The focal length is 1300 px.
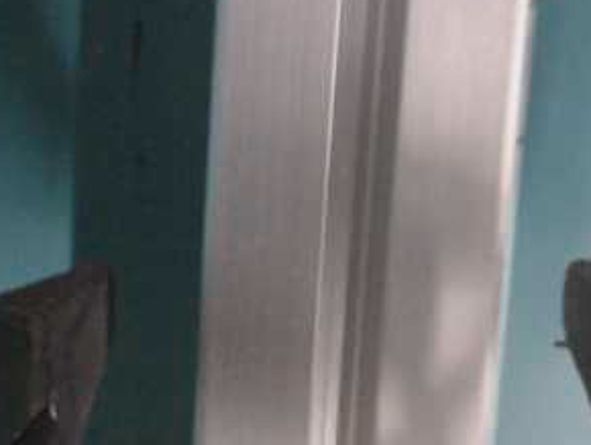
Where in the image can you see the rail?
(369,152)

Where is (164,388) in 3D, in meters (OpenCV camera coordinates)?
(-0.019, 0.024, 0.187)

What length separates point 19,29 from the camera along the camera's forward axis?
0.180 m

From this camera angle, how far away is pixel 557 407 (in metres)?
0.190

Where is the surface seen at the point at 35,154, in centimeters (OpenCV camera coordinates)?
(-3.6, -1.0, 18.3)

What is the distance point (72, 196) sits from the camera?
0.603 ft

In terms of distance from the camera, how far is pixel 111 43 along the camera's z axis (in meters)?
0.180

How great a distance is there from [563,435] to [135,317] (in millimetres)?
65

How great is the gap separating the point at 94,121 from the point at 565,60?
6.6cm

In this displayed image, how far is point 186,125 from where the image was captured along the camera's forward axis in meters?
0.179

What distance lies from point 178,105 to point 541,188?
0.052 metres

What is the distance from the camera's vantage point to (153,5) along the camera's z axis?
17.8 cm

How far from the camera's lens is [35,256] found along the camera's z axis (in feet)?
0.609

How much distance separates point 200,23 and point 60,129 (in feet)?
0.082

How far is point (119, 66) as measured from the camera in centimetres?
18.0
